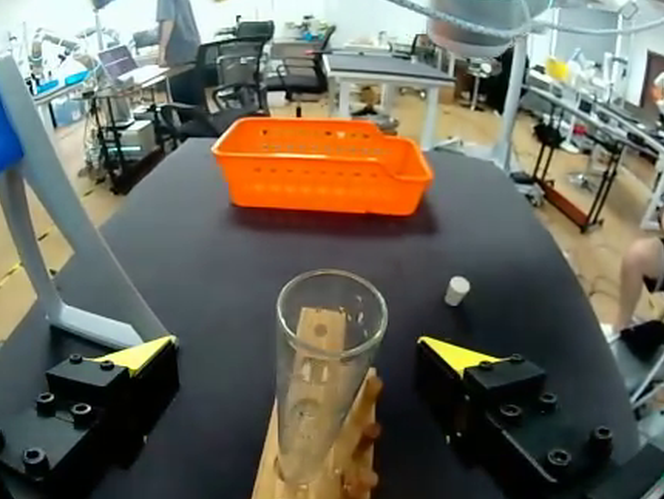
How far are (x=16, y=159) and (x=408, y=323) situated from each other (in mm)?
352

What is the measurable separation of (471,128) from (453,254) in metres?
3.467

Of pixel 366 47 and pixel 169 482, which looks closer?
pixel 169 482

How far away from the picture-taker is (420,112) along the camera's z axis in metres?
3.552

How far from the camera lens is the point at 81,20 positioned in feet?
9.720

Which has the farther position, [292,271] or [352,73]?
[352,73]

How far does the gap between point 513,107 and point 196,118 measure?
6.872 feet

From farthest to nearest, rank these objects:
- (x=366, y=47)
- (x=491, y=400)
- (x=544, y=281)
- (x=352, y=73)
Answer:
(x=366, y=47) > (x=352, y=73) > (x=544, y=281) > (x=491, y=400)

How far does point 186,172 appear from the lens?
1.750 ft

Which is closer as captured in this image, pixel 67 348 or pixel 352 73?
pixel 67 348

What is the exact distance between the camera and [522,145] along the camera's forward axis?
3.020m

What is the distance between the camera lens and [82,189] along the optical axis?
1.916 m

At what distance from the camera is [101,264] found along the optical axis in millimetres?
189

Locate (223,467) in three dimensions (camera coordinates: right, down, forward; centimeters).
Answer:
(-7.5, 16.7, 19.8)

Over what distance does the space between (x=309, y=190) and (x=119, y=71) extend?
1956mm

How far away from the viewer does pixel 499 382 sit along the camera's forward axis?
7.8 cm

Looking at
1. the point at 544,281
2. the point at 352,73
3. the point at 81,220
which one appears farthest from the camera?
the point at 352,73

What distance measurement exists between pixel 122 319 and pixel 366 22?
5.139m

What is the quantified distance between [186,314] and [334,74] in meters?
1.537

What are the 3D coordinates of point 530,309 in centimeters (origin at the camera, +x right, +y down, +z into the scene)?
(23.5, 7.4, 33.2)

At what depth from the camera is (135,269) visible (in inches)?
13.57

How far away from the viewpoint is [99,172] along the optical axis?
2.141 m

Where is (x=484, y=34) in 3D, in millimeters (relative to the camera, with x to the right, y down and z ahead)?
(157, -203, 246)
